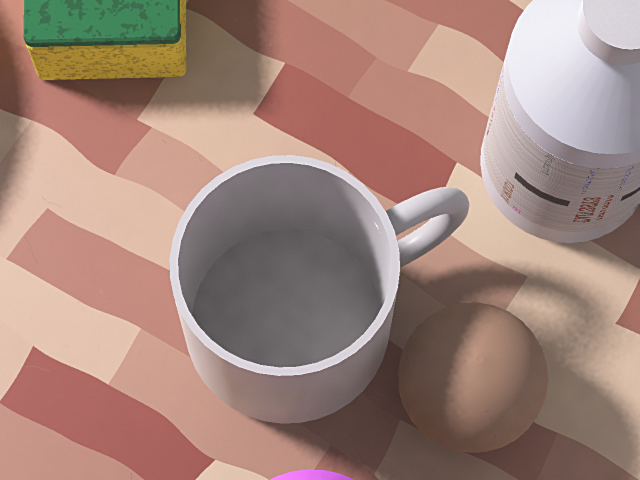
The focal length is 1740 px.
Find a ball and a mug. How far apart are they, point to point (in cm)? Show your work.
Ball: at (472, 377), depth ≈ 63.3 cm
Mug: at (296, 282), depth ≈ 69.8 cm
Gap in the image plane ≈ 7.3 cm
Depth gap = 69.8 - 63.3 = 6.5 cm
Total distance = √(gap in the image plane² + depth gap²) = √(7.3² + 6.5²) = 9.8 cm
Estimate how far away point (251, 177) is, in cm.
63.8
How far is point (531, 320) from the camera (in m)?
0.698
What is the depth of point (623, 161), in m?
0.618
